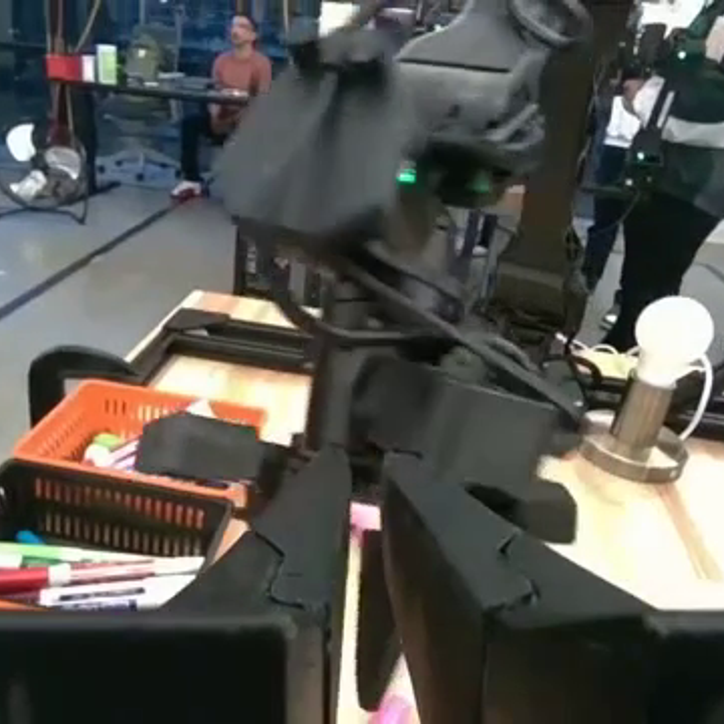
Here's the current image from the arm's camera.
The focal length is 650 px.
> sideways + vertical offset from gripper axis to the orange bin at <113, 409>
left 6.6 in, down 6.1 in
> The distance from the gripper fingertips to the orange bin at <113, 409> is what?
roughly 17.6 in
